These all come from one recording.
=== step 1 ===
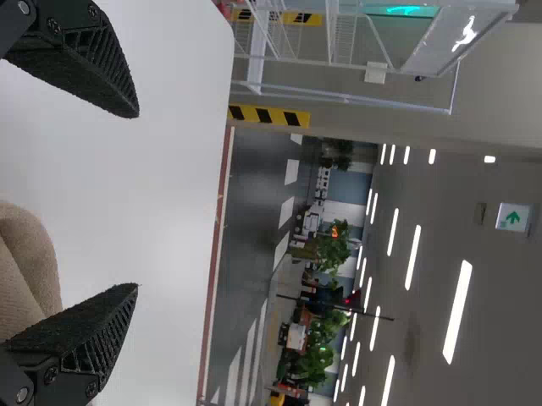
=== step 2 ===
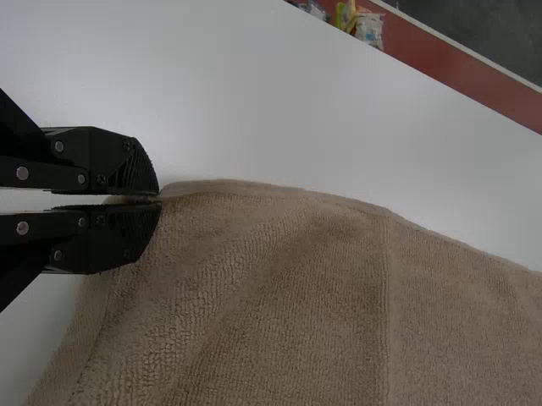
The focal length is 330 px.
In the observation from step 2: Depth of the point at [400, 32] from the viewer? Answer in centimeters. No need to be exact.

The depth of the point at [400, 32] is 238 cm.

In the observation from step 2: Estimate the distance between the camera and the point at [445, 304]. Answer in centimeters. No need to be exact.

From the lens, the point at [445, 304] is about 24 cm away.

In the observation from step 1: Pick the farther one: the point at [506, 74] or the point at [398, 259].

Comparing the point at [398, 259] and the point at [506, 74], the more distant object is the point at [398, 259].

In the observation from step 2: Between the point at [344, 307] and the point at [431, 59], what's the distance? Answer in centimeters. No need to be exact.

The point at [344, 307] and the point at [431, 59] are 260 cm apart.

